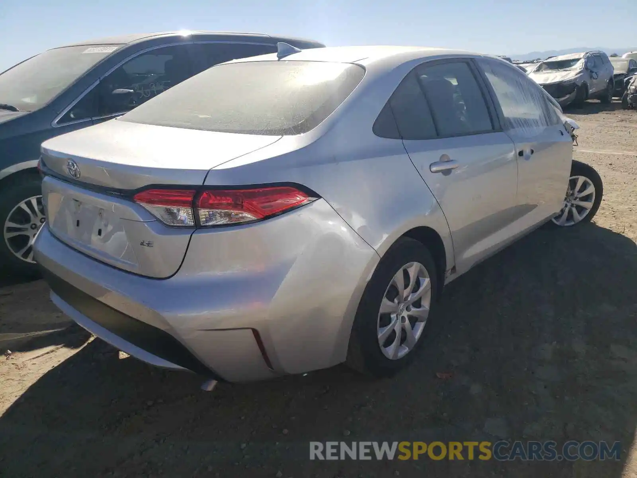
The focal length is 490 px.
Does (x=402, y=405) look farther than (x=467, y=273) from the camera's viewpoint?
No

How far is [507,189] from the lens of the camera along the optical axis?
327 cm

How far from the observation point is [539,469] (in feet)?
6.93

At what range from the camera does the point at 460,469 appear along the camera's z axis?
212cm

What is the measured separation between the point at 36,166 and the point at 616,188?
6.22 meters

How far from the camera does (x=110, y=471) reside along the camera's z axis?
2.10 meters

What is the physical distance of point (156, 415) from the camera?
2.42 m

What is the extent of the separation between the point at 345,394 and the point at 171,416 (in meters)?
0.87

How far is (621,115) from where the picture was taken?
14297 millimetres

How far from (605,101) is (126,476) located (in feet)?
63.0

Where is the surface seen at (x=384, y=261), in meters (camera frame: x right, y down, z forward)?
(0.31, 0.10, 2.35)

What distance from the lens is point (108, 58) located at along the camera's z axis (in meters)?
4.12

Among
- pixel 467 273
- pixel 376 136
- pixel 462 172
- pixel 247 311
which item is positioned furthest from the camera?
pixel 467 273

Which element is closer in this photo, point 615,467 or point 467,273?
point 615,467

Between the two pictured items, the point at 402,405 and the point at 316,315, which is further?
the point at 402,405

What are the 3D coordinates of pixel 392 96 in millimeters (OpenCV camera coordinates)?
(376, -726, 2516)

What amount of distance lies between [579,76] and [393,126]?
613 inches

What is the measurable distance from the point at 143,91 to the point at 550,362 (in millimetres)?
3816

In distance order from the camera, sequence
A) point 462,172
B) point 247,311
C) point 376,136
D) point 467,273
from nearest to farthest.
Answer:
point 247,311, point 376,136, point 462,172, point 467,273

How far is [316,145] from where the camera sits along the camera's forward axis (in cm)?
206

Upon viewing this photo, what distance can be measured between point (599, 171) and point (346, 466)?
6501 mm

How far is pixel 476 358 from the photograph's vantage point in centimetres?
284

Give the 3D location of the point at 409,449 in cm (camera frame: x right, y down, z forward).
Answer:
(41, 94, 222)
